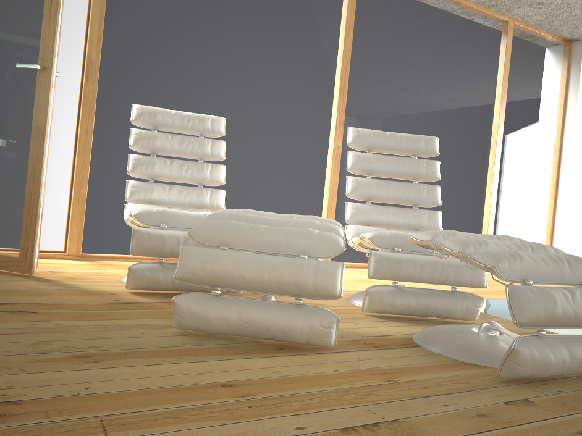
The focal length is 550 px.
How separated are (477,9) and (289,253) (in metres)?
4.06

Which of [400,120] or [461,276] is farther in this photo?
[400,120]

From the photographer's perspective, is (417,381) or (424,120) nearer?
(417,381)

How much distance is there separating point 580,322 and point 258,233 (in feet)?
3.57

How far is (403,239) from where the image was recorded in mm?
2574

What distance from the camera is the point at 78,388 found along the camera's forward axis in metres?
1.30

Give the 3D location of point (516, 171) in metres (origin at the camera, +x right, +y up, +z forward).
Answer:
(2.24, 0.46, 5.45)

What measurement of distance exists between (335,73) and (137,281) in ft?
8.23

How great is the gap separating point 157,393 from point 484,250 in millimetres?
1211

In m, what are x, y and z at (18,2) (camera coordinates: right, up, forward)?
(-1.34, 1.06, 2.66)

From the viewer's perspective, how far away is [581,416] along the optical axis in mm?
1463

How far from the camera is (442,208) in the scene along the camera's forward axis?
4965 millimetres

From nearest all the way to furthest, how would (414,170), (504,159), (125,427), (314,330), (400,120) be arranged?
(125,427) → (314,330) → (414,170) → (400,120) → (504,159)

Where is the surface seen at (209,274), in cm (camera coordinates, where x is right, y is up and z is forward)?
(-27, -19, 182)

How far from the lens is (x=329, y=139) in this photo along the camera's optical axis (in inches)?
169

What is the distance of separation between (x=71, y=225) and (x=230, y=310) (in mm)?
1908

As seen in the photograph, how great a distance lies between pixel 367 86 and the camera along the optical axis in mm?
4428

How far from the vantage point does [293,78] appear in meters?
4.08

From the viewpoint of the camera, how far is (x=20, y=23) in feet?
8.70

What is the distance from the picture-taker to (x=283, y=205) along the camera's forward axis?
162 inches

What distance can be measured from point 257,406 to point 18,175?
6.41ft

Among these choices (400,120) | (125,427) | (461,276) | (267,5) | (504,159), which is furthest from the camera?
(504,159)
